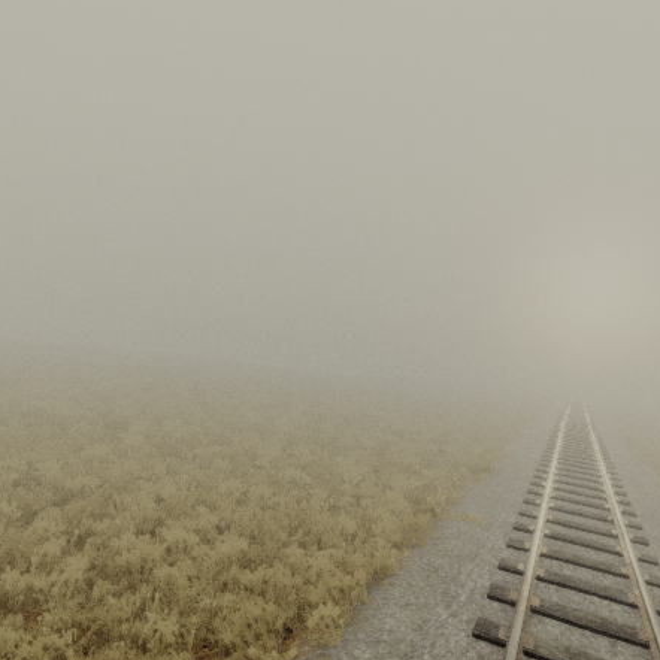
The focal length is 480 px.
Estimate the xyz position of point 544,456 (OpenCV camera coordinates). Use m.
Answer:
(8.25, 4.94, 17.55)

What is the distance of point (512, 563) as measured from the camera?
7.26 m

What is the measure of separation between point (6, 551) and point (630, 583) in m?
9.28

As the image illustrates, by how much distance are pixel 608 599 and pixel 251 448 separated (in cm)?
1048

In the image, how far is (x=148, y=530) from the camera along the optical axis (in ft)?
27.8

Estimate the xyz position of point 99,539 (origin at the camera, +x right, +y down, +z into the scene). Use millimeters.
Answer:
(-3759, 3492, 7795)

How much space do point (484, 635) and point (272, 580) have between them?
288cm

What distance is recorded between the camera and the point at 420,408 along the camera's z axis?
100ft

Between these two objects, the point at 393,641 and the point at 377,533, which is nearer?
the point at 393,641

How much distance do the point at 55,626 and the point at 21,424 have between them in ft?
37.7

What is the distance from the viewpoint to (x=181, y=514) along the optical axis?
9.00m

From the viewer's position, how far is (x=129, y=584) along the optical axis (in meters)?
6.89

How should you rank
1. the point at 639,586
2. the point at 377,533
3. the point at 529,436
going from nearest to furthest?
1. the point at 639,586
2. the point at 377,533
3. the point at 529,436

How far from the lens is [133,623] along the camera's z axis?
6.03 metres

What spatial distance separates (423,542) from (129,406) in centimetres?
1586

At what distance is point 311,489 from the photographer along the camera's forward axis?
37.5ft

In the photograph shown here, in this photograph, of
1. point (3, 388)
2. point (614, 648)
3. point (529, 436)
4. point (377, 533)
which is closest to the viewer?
point (614, 648)

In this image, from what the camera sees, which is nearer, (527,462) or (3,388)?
(527,462)

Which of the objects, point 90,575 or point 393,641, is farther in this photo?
point 90,575

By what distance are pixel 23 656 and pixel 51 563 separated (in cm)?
216

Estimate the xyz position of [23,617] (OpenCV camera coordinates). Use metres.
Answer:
(-3.88, 3.69, 6.01)

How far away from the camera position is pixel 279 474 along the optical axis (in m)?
12.5
